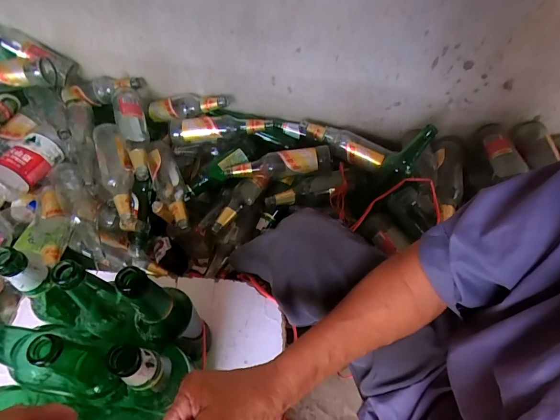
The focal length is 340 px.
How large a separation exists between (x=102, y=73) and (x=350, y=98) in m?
0.627

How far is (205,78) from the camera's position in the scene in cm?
81.7

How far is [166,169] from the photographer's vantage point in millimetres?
815

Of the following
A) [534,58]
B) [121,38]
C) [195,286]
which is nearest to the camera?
[195,286]

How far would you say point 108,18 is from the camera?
713 millimetres

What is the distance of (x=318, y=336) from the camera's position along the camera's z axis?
0.330 m

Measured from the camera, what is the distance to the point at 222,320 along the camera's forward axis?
56.1 centimetres

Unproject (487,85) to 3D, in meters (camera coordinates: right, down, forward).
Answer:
(0.447, -0.269, 0.726)

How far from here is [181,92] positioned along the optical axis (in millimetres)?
873

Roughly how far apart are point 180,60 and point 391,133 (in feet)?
1.818

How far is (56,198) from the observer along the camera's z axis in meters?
0.753

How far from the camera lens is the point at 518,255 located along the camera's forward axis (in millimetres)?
271

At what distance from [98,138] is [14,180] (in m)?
0.208

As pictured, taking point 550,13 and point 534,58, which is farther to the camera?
point 534,58

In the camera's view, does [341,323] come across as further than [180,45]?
No

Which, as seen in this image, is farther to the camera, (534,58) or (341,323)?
(534,58)

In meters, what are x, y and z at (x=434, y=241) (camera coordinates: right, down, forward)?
(0.167, 0.034, 0.362)

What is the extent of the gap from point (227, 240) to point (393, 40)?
0.600 meters

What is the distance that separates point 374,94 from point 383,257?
0.510 m

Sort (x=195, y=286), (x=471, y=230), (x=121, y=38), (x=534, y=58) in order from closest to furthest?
(x=471, y=230)
(x=195, y=286)
(x=534, y=58)
(x=121, y=38)

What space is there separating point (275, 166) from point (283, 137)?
119mm

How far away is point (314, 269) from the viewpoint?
40.3cm

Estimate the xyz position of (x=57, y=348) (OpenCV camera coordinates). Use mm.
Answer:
(-203, 127, 306)
